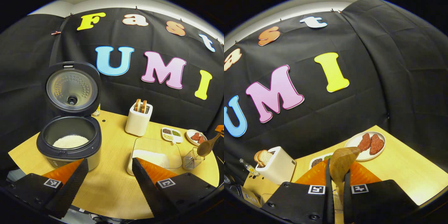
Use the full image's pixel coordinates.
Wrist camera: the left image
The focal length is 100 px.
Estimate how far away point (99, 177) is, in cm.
29.8
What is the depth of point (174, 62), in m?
0.549
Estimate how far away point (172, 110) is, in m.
0.703
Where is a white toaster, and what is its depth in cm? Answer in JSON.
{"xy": [138, 118], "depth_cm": 50.6}
